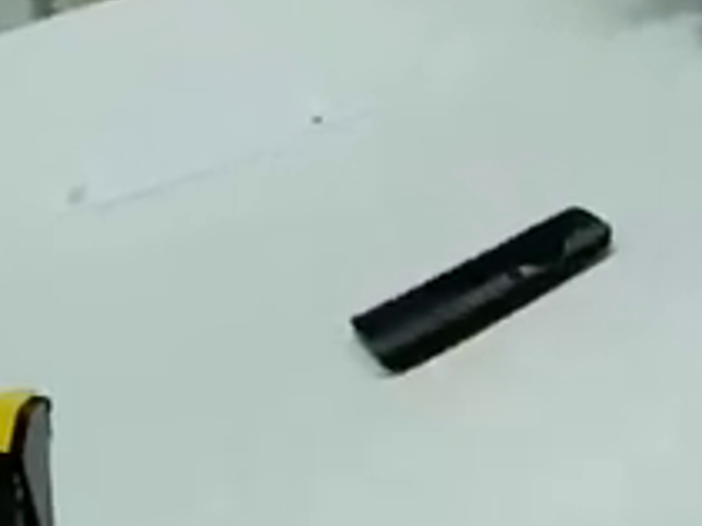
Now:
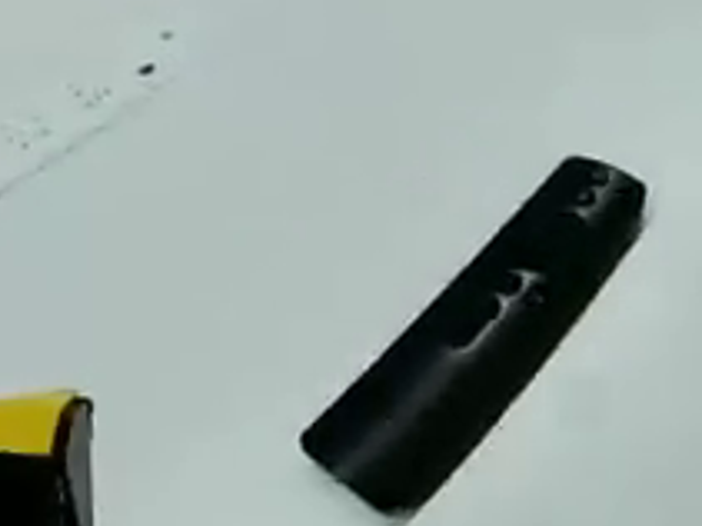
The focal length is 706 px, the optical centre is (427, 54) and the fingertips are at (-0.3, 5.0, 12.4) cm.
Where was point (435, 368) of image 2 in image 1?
[447, 298]
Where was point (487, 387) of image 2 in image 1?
[474, 315]
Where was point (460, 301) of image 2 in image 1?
[476, 269]
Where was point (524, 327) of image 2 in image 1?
[508, 289]
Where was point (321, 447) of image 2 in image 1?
[364, 325]
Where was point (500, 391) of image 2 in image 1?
[483, 321]
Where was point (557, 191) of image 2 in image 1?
[558, 225]
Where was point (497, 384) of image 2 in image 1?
[482, 316]
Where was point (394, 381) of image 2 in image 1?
[420, 300]
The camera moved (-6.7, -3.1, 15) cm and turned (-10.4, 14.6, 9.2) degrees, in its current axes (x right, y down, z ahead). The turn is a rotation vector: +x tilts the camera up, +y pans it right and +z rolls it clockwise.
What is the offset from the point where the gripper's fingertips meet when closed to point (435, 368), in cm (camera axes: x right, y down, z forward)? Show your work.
Same point in image 1: (447, 298)
Lens distortion: large, but it mostly cancels out here
Corrected for the turn = (447, 298) rotated by (10.4, -14.6, -9.2) degrees = (296, 173)
Shift in y = 173 - 368 = -195 px
Pixels from centre = 173 - 54 = 119 px
Depth = (focal length × move down - pixels from centre × move ahead) / shift = (706 × (-3.1) - 119 × 15) / (-195) = (-2188.6 - 1785) / (-195) = -3973.6 / (-195) = 20.4 cm
Right of the camera ≈ 0.2 cm
Down from the camera ≈ 9.7 cm
From the fingertips = (right, down, depth) - fingertips = (0.2, 9.7, 20.4) - (-0.3, 5.0, 12.4) = (0.5, 4.7, 8.0) cm
Is that point where the fingertips would close? no
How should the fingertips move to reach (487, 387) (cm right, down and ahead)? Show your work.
Same point in image 1: (474, 315)
Lens distortion: large, but it mostly cancels out here
Corrected for the turn = (474, 315) rotated by (10.4, -14.6, -9.2) degrees = (325, 183)
Shift in y = 183 - 387 = -204 px
Pixels from centre = 183 - 54 = 129 px
Depth = (focal length × move down - pixels from centre × move ahead) / shift = (706 × (-3.1) - 129 × 15) / (-204) = (-2188.6 - 1935) / (-204) = -4123.6 / (-204) = 20.2 cm
Right of the camera ≈ 1.9 cm
Down from the camera ≈ 10.4 cm
From the fingertips = (right, down, depth) - fingertips = (1.9, 10.4, 20.2) - (-0.3, 5.0, 12.4) = (2.2, 5.4, 7.8) cm
Is that point where the fingertips would close? no
